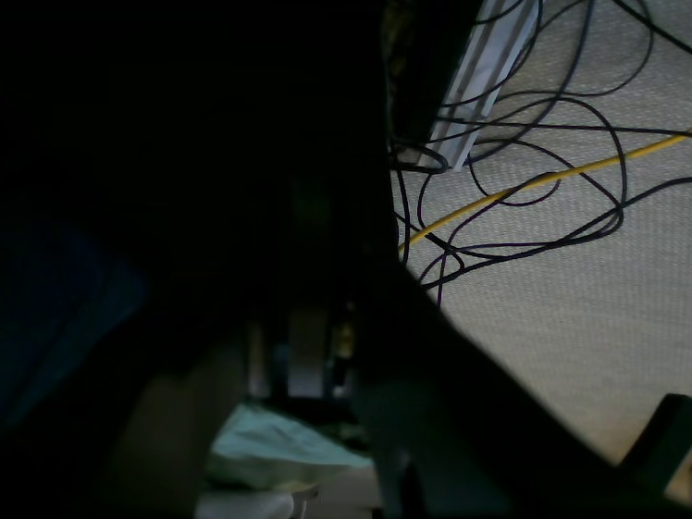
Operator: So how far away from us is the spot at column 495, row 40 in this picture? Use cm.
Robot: Around 57.1 centimeters
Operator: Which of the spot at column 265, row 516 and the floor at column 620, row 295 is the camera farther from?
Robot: The floor at column 620, row 295
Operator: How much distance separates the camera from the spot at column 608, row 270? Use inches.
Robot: Around 36.9 inches
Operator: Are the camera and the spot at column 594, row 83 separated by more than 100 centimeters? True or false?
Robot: False
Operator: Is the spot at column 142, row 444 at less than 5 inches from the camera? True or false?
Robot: True
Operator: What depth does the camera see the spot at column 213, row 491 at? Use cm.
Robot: Around 28.7 centimeters
